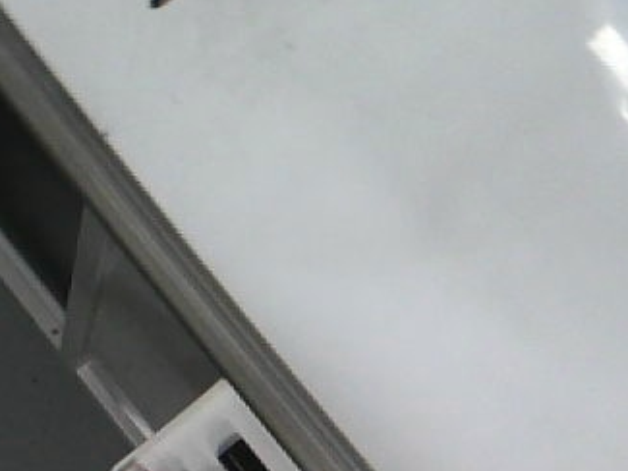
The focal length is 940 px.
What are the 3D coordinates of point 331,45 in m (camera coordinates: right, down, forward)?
(0.005, -0.055, 0.280)

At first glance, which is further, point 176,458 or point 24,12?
point 176,458

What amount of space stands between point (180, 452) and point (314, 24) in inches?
9.47

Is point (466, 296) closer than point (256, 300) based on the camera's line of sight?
Yes

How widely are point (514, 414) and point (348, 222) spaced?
0.245 ft

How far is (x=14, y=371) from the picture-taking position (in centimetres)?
109.3

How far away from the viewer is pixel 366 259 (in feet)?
0.94

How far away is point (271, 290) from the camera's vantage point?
0.30 metres

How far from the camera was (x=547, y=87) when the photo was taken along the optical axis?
25.7 cm

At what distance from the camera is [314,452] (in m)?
0.31

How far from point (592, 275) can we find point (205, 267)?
0.400 feet

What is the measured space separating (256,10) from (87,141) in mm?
75

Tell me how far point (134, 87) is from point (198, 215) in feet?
0.15

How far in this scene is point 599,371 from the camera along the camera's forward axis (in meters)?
0.27

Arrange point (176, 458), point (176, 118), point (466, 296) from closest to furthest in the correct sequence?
point (466, 296) < point (176, 118) < point (176, 458)

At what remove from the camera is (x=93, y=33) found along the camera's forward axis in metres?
0.31

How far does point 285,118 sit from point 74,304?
13.03 inches

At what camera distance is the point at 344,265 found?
29.2 centimetres

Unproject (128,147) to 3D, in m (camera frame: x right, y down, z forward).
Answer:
(-0.062, -0.029, 0.314)

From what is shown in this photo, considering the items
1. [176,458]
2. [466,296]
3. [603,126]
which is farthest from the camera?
[176,458]

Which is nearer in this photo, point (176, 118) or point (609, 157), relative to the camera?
point (609, 157)

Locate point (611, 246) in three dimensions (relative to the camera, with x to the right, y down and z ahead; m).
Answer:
(0.079, 0.003, 0.258)

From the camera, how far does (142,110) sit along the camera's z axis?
0.31 meters
